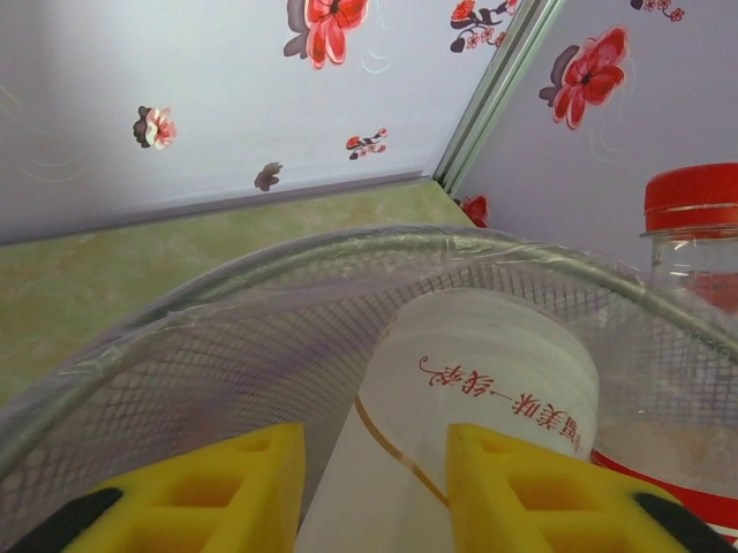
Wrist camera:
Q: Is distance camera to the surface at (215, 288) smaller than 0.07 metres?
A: no
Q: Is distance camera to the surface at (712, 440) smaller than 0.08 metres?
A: no
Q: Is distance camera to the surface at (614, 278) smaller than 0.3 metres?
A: yes
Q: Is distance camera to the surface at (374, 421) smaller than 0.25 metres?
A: yes
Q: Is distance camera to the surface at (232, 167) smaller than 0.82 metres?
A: yes
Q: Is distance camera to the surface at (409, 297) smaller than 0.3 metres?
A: yes
